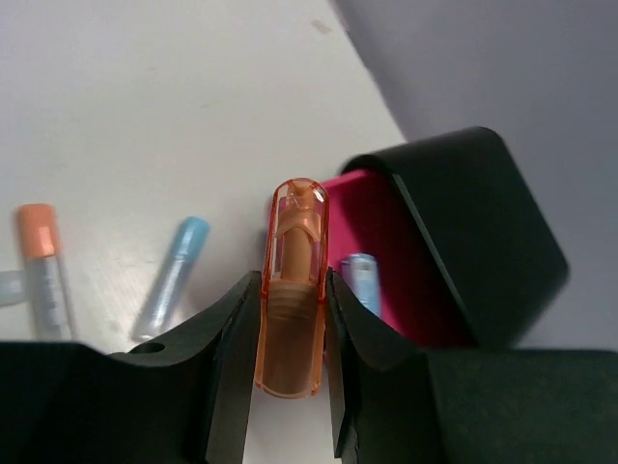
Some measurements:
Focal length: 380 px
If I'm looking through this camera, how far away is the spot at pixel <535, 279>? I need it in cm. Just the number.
32.2
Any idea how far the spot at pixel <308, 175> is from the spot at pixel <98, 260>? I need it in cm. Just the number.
25.5
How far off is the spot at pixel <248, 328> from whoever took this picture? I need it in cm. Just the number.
10.6
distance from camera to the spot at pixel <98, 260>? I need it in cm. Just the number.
31.2
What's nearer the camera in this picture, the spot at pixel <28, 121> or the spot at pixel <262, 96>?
spot at pixel <28, 121>
